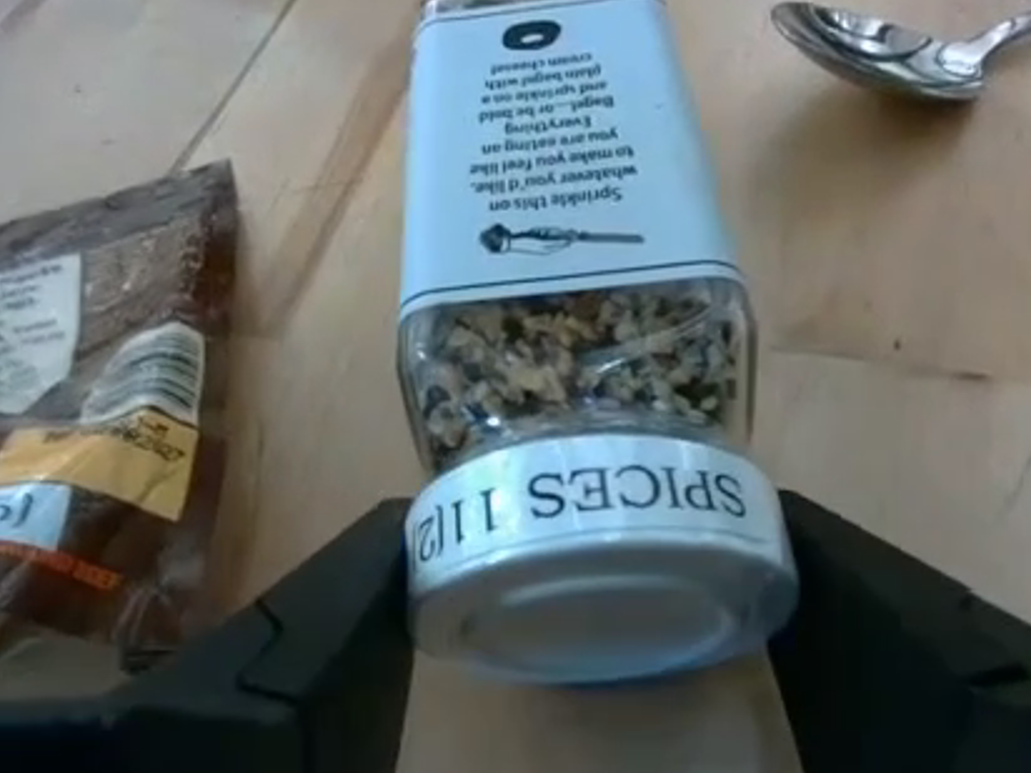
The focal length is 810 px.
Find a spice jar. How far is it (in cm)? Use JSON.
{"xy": [604, 569], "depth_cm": 7.8}
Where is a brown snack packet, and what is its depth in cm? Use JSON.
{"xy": [13, 529], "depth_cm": 9.1}
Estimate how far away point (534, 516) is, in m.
0.077
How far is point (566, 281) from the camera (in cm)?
9.4
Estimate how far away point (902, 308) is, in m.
0.139
